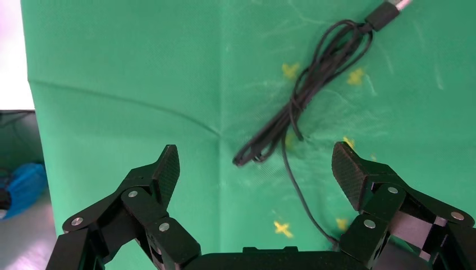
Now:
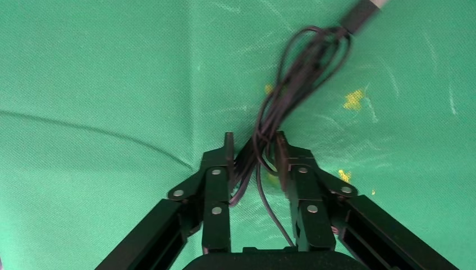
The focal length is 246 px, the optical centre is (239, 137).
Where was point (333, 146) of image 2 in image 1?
[338, 116]
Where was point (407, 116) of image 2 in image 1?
[400, 90]
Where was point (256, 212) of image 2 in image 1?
[273, 175]
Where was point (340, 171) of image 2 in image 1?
[344, 138]
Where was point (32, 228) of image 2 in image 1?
[82, 188]
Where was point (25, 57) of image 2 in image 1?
[87, 41]
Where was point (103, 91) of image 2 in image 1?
[147, 69]
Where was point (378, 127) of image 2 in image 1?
[376, 99]
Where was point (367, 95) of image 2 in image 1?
[367, 72]
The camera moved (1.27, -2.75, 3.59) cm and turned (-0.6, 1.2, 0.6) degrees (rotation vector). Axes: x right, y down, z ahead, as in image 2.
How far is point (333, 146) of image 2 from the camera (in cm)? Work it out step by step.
Match in image 1: (338, 116)
Lens distortion: small
Corrected for the turn = (338, 116) rotated by (0.6, -1.2, -0.6) degrees = (332, 113)
Shift in y = 113 − 146 = -33 px
Pixels from centre = 113 − 137 = -24 px
Depth = (focal length × move down − pixels from centre × move ahead) ÷ shift = (246 × (-2.75) − (-24) × 3.59) ÷ (-33) = (-676.5 − (-86.16)) ÷ (-33) = -590.34 ÷ (-33) = 17.9 cm
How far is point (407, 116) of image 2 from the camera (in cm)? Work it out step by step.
Match in image 1: (400, 90)
Lens distortion: small
Corrected for the turn = (400, 90) rotated by (0.6, -1.2, -0.6) degrees = (393, 86)
Shift in y = 86 − 116 = -30 px
Pixels from centre = 86 − 137 = -51 px
Depth = (focal length × move down − pixels from centre × move ahead) ÷ shift = (246 × (-2.75) − (-51) × 3.59) ÷ (-30) = (-676.5 − (-183.09)) ÷ (-30) = -493.41 ÷ (-30) = 16.4 cm
